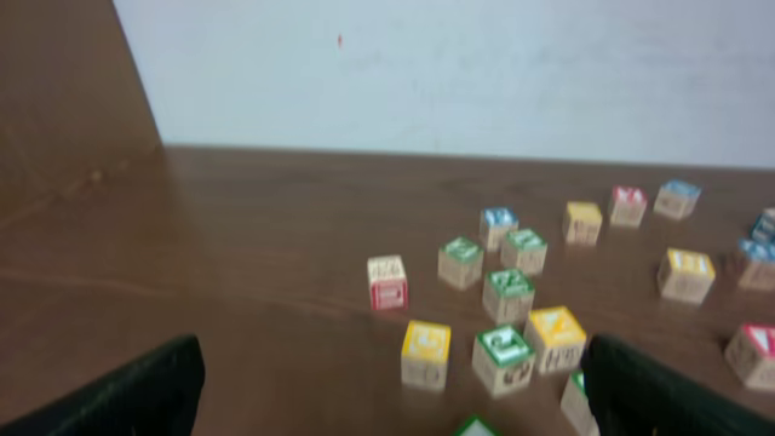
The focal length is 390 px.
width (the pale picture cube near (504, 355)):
0.044 metres
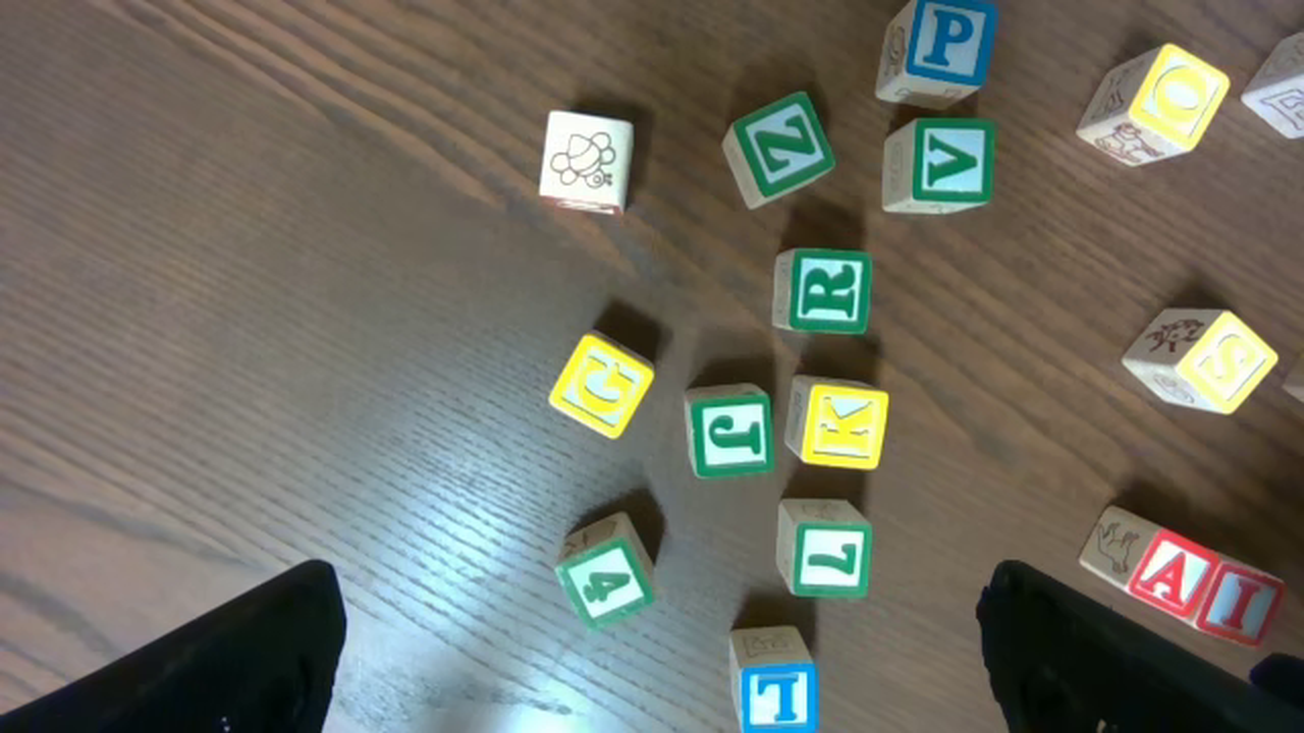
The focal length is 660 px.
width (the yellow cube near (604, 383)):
0.030 metres
